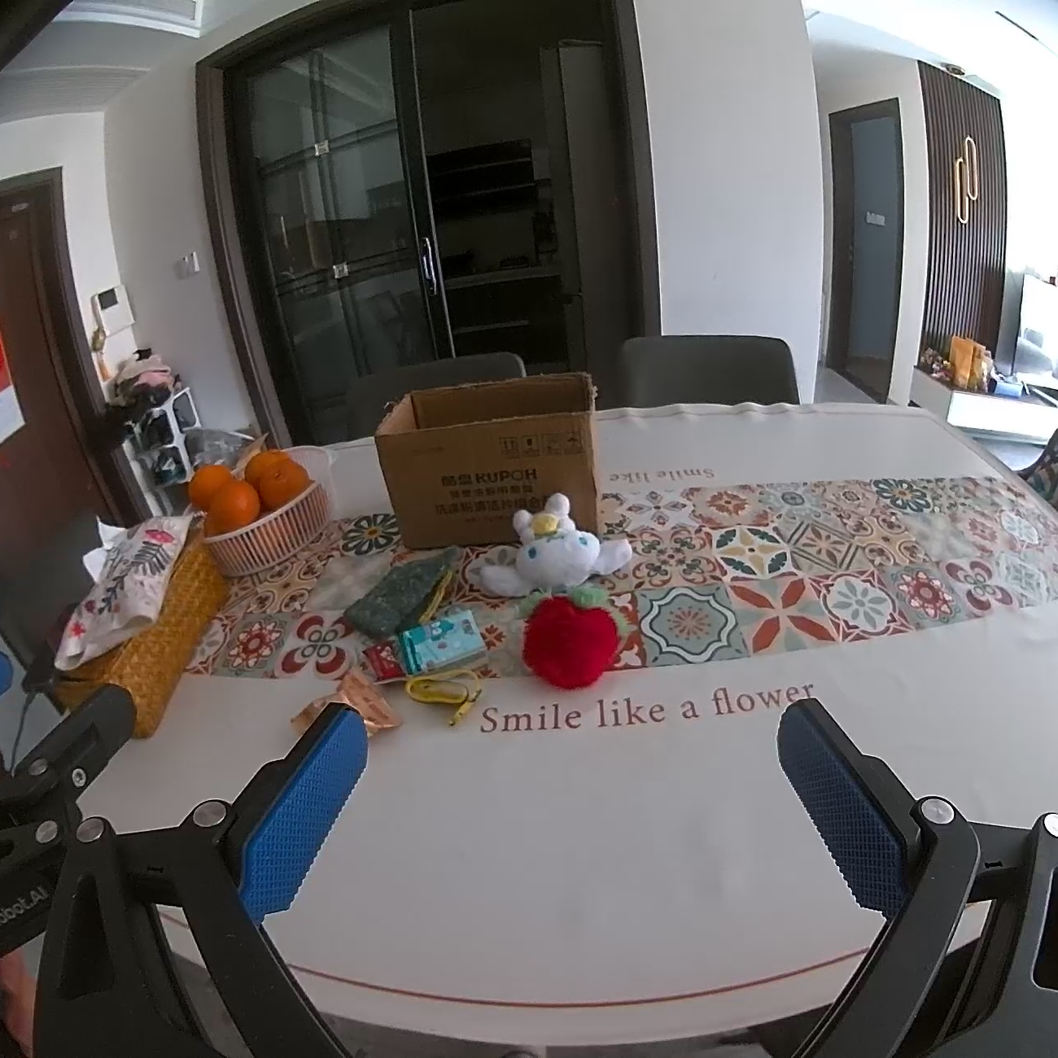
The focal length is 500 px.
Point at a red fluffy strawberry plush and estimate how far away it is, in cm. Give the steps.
Pixel: (568, 638)
Edge pixels: (524, 630), (615, 660)
Apparent size = √((615 - 524)² + (660 - 630)²) = 96 px
True size ≈ 7.8 cm
Distance = focal length · true size / apparent size = 500 · 7.8 / 96 = 40.6 cm
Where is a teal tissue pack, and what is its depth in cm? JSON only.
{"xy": [441, 640], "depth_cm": 42.2}
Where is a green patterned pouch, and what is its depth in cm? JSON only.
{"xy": [398, 596], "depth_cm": 47.3}
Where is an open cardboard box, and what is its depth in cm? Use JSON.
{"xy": [494, 471], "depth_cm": 50.9}
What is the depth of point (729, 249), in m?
1.349
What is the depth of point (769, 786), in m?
0.314
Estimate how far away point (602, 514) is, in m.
0.605
